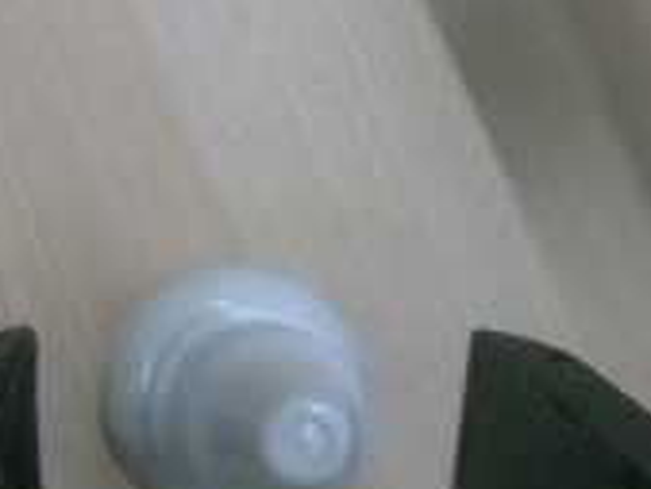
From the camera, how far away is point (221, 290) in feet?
0.450

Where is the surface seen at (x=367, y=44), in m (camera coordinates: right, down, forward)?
(0.006, -0.034, 0.151)

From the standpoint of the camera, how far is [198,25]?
0.144m

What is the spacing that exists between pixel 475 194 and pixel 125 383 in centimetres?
6.8

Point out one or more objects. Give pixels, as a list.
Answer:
- small white bottle [236,394]

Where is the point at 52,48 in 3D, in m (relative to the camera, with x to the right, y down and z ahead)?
(-0.046, -0.033, 0.137)

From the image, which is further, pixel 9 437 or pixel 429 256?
pixel 429 256

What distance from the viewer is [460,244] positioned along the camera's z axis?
152 millimetres

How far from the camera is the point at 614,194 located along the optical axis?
0.160m

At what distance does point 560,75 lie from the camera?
0.159 m

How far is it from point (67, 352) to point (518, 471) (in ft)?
0.246

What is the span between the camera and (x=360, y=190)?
0.148 metres

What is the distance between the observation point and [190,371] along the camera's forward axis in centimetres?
13.0

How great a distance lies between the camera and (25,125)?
13.5 centimetres

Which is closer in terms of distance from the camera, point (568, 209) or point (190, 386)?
point (190, 386)

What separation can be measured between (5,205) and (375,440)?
0.074 metres

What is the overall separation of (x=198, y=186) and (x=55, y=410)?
0.044 metres

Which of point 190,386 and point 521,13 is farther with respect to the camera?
point 521,13
